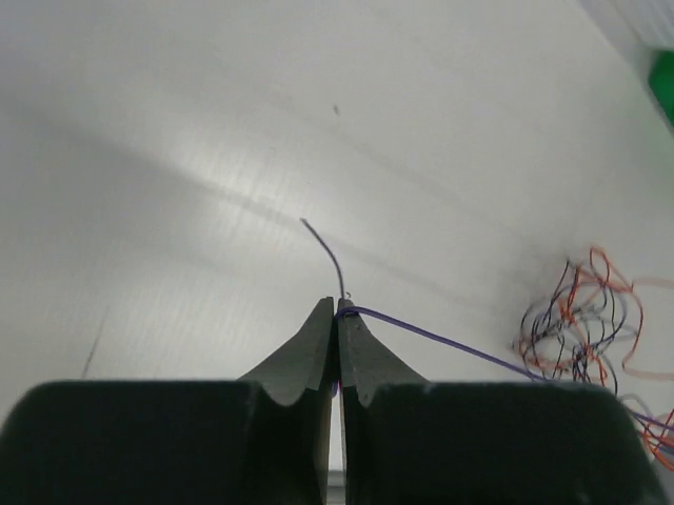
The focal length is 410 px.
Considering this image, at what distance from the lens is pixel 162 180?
0.812ft

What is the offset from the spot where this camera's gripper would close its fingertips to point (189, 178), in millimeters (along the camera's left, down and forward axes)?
(82, -68, 103)

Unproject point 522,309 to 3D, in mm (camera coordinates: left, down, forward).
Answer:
(-205, 50, 422)

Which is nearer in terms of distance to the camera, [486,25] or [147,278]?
[147,278]

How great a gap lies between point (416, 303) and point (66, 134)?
277 mm

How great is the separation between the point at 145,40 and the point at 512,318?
1.288ft

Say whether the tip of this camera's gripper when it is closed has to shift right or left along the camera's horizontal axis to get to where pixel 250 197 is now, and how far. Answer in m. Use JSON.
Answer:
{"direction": "left", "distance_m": 0.048}

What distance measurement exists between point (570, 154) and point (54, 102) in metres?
0.414

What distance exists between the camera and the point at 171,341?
0.916 feet

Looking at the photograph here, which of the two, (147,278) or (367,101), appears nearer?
(147,278)

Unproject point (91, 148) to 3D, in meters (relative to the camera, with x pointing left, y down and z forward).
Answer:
(0.130, -0.063, 0.228)

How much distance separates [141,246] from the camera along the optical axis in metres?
0.254

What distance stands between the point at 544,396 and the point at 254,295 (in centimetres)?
27.1

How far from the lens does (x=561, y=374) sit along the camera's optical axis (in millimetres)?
487

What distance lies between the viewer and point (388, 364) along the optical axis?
8.5 cm

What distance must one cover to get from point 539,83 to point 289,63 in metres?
0.227

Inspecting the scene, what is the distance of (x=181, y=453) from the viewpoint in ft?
0.098

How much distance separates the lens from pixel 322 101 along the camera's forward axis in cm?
27.2

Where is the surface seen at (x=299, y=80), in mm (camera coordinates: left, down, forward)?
(17, -116, 262)

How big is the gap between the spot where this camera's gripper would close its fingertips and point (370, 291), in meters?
0.187

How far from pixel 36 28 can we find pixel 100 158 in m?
0.066

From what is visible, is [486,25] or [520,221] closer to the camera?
[486,25]

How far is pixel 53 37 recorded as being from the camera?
0.684ft

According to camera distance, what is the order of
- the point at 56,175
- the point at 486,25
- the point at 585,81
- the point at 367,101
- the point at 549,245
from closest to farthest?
the point at 56,175
the point at 367,101
the point at 486,25
the point at 585,81
the point at 549,245

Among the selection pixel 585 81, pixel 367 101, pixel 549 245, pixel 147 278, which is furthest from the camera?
pixel 549 245

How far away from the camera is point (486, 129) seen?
13.18 inches

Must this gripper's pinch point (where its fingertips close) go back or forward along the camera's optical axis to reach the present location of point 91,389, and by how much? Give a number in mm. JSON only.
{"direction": "back", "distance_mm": 116}
